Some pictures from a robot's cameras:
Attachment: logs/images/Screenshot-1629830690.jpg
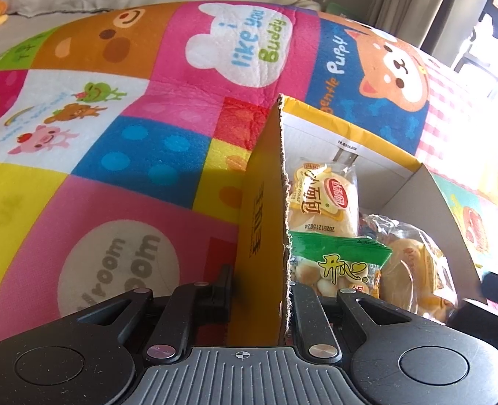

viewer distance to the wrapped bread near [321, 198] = 18.0 centimeters.
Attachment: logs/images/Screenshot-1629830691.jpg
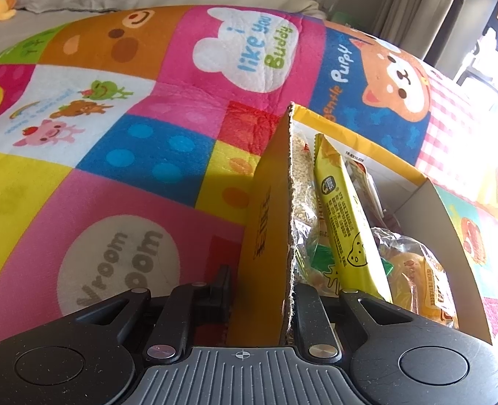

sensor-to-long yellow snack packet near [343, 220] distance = 12.8 centimeters.
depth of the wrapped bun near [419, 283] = 12.7 centimeters.
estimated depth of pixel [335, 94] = 34.2 centimeters.
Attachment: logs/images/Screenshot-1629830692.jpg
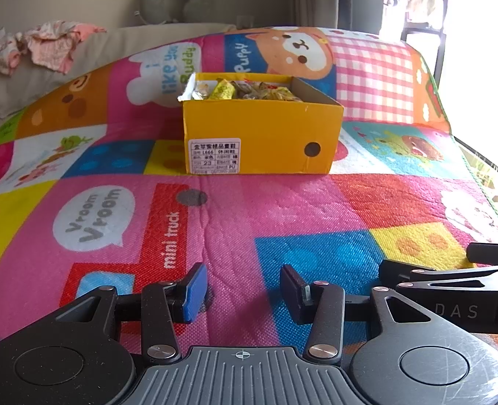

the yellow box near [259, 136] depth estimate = 26.0 centimeters.
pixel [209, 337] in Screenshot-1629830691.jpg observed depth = 13.0 centimeters.
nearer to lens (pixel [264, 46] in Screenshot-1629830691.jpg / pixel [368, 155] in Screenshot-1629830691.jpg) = Pixel [368, 155] in Screenshot-1629830691.jpg.
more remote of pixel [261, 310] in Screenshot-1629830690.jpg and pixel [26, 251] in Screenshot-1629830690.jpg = Pixel [26, 251] in Screenshot-1629830690.jpg.
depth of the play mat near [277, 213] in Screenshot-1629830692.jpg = 23.1 centimeters.
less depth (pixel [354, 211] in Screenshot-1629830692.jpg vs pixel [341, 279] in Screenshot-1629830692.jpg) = Pixel [341, 279] in Screenshot-1629830692.jpg.
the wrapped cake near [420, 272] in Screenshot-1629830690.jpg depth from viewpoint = 13.5 centimeters.
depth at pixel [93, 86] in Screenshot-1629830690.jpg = 29.1 centimeters.
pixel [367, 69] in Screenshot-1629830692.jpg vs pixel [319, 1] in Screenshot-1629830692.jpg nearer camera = Pixel [367, 69] in Screenshot-1629830692.jpg.
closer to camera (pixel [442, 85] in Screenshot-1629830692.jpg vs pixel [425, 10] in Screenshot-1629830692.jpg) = Pixel [425, 10] in Screenshot-1629830692.jpg.
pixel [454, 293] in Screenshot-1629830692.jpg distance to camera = 9.5 centimeters.
